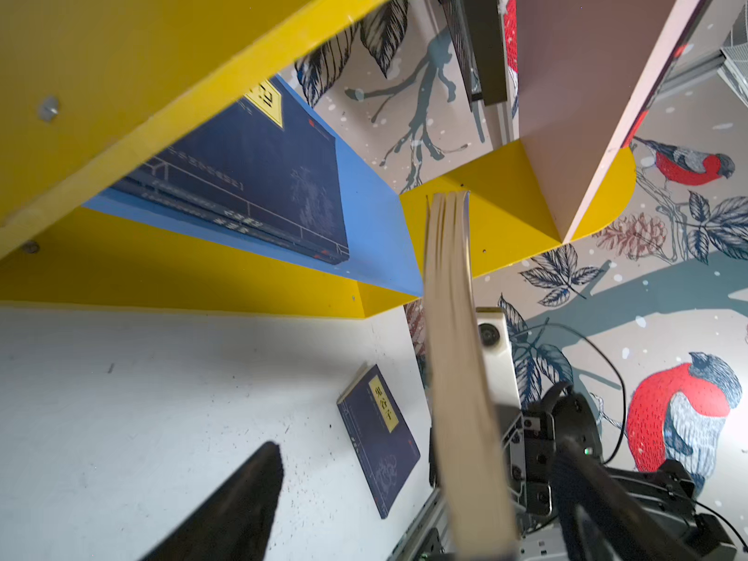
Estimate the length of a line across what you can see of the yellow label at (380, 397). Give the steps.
Actual size ≈ 9.3 cm
Edges: (372, 379), (394, 427)
Size in the image = √((394 − 372)² + (427 − 379)²) = 53 px
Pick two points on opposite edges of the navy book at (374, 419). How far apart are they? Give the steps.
Actual size ≈ 19.7 cm
Edges: (358, 376), (401, 488)
Size in the image = √((401 − 358)² + (488 − 376)²) = 120 px
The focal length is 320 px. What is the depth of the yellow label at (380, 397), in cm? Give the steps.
Distance from the camera = focal length × actual size / size in the image = 320 × 9.3 / 53 = 56.2 cm
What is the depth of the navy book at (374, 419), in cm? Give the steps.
Distance from the camera = focal length × actual size / size in the image = 320 × 19.7 / 120 = 52.5 cm
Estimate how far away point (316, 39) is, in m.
0.104
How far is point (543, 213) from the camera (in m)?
0.543
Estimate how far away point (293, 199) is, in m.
0.240
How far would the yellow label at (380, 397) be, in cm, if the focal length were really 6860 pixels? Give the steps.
Distance from the camera = focal length × actual size / size in the image = 6860 × 9.3 / 53 = 1203.7 cm
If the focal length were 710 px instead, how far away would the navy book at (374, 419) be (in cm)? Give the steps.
Distance from the camera = focal length × actual size / size in the image = 710 × 19.7 / 120 = 116.6 cm
